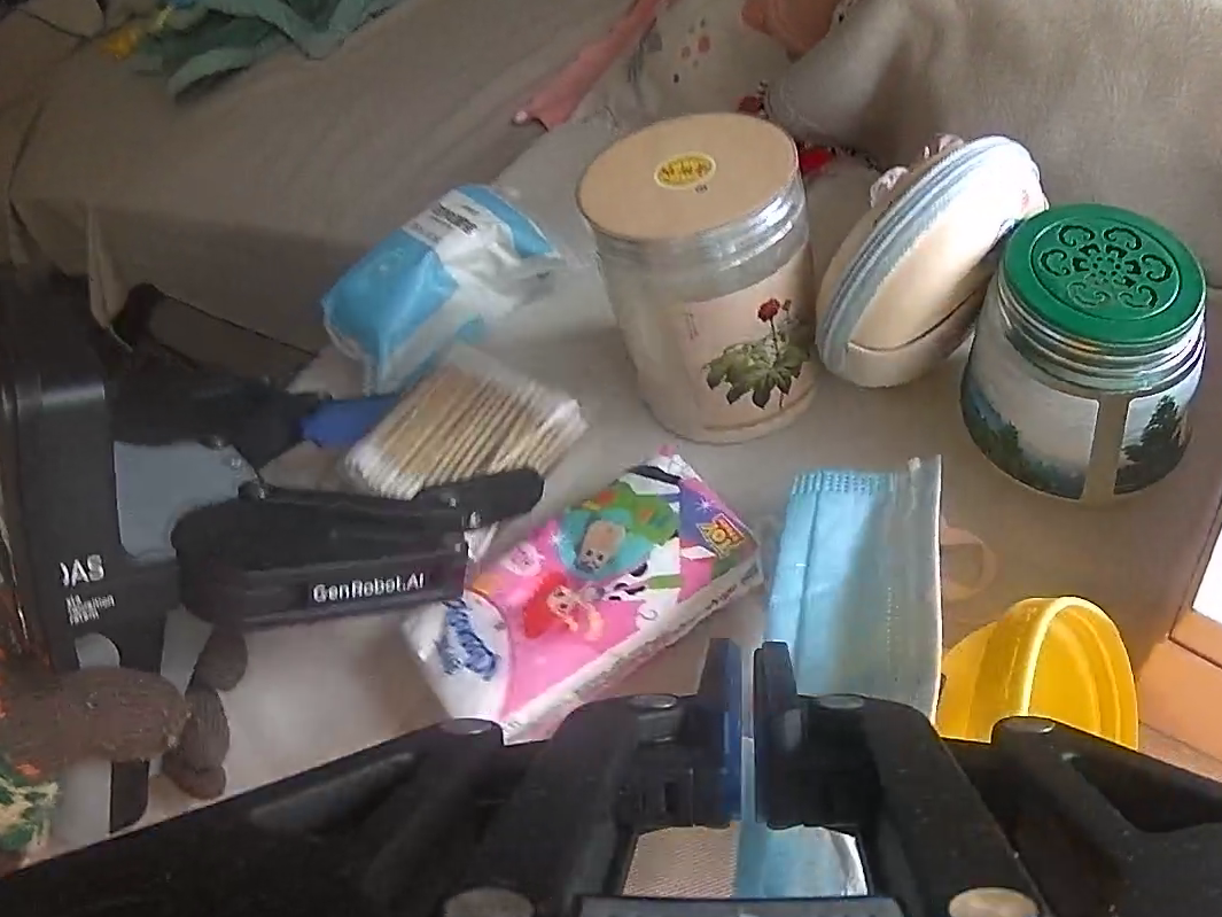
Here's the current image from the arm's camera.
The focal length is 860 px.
Operator: To reach the green-lidded jar at [1092, 362] starting at the colourful tissue pack, which would be the wrong way to move in the image, left or right?
Robot: left
Operator: If y coordinates were measured upward from the bottom edge of the photo, which of the green-lidded jar at [1092, 362] or the colourful tissue pack would have the smaller y?
Robot: the colourful tissue pack
Operator: From the camera's view, which side of the green-lidded jar at [1092, 362] should you push, left or right, to slide it toward the colourful tissue pack?
Robot: right
Operator: If the image were mirrored left-to-right, which side would the beige-lidded jar at [702, 281] be on relative to the round pouch, right or left?
Robot: right
Operator: With only leftward moves allowed in the camera's view, which of the round pouch or the beige-lidded jar at [702, 281] should be moved to close the gap between them?
Robot: the round pouch
